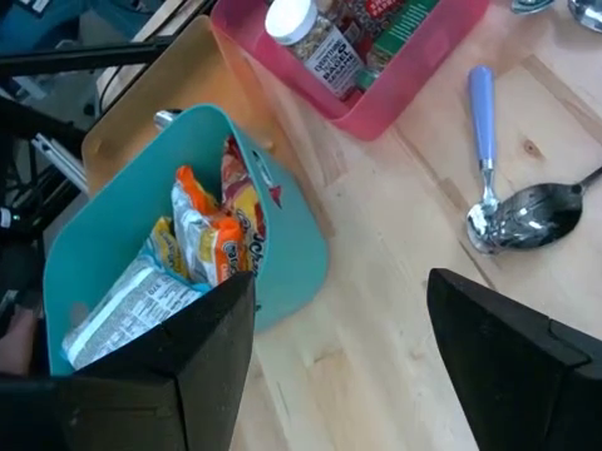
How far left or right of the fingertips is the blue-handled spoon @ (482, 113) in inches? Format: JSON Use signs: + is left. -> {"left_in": -5.0}
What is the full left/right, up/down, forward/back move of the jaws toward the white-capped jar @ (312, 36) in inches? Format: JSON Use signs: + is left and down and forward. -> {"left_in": 0.4, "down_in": -3.2, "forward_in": 10.9}
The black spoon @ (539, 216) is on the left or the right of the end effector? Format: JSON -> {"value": "right"}
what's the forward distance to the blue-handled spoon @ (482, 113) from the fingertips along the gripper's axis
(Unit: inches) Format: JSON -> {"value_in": 9.8}
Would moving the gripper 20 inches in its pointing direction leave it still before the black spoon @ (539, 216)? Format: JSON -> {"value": false}
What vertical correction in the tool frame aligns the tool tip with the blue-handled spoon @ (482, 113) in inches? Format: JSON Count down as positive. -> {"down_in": -0.9}
